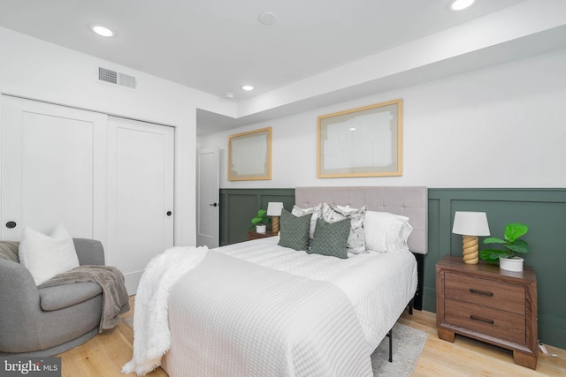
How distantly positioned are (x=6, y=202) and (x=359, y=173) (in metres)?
3.52

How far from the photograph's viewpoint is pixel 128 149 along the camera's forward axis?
3080 mm

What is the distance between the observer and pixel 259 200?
4.22 meters

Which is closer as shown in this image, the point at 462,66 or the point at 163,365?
the point at 163,365

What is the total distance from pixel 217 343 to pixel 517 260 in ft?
7.36

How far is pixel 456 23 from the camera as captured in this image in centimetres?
213

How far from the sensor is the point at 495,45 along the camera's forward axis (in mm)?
2010

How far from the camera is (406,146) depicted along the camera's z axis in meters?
2.81

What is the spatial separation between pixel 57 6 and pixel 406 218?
350cm

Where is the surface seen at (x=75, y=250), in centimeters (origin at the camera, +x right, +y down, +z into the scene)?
(-195, 58, 241)

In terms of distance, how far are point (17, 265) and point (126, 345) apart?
0.97m

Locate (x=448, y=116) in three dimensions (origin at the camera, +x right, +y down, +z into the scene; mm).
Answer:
(1662, -718, 2561)

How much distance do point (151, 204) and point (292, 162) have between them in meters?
2.00

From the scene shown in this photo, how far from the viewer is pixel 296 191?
3.61 metres

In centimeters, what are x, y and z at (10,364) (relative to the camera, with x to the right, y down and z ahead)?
(-178, 115, 167)

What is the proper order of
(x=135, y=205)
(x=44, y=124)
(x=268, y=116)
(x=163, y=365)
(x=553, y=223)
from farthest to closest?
(x=268, y=116)
(x=135, y=205)
(x=44, y=124)
(x=553, y=223)
(x=163, y=365)

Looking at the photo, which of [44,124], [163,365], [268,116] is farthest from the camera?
[268,116]

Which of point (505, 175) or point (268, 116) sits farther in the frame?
point (268, 116)

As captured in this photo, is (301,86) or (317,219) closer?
(317,219)

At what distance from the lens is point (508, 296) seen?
1865mm

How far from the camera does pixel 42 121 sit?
2479mm

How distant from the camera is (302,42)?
8.00 feet

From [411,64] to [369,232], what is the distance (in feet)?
5.41
